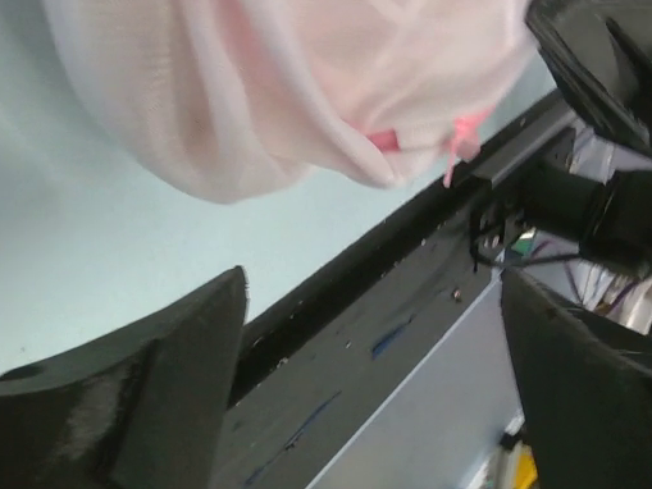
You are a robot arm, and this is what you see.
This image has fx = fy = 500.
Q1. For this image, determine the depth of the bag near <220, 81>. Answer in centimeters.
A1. 11.8

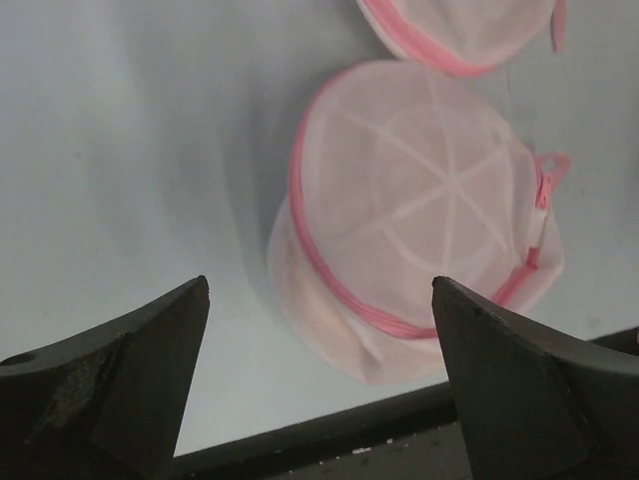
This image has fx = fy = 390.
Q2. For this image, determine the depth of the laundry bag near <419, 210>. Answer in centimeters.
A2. 19.5

